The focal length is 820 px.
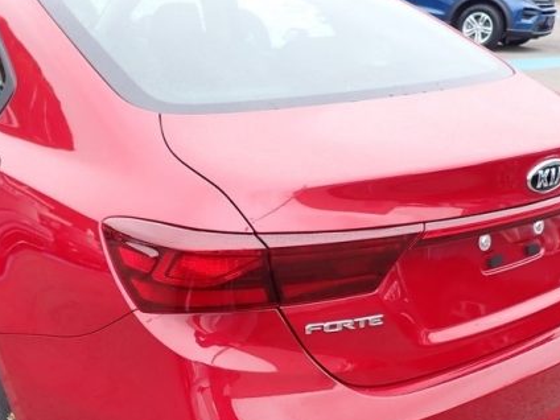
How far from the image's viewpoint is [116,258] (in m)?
1.68

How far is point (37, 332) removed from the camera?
188 centimetres

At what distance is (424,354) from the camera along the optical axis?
1.81 m

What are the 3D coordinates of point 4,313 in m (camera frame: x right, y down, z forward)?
(-0.68, 0.26, 1.97)

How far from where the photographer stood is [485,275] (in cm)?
190

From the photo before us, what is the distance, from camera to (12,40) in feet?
7.31

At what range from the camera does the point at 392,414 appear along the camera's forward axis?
1.73 meters

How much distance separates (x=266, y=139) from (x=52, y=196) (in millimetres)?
511

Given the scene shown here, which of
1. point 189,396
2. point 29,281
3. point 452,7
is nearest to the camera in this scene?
point 189,396

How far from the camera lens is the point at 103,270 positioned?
5.57ft

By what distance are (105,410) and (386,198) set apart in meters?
0.75

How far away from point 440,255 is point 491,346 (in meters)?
0.30

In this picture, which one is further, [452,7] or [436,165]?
[452,7]

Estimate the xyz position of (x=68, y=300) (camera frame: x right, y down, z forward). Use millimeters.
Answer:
(-472, 201, 1778)

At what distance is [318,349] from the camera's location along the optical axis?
167 centimetres

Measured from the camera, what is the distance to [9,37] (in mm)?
2243

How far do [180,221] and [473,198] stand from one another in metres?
0.64

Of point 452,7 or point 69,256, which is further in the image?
point 452,7

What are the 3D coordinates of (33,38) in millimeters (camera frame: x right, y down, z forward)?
(-663, -460, 2181)

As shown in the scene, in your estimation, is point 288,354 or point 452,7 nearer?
point 288,354

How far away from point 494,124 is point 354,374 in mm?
748

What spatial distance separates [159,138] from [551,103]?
1135 mm

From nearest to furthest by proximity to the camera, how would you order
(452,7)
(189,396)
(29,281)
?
(189,396)
(29,281)
(452,7)
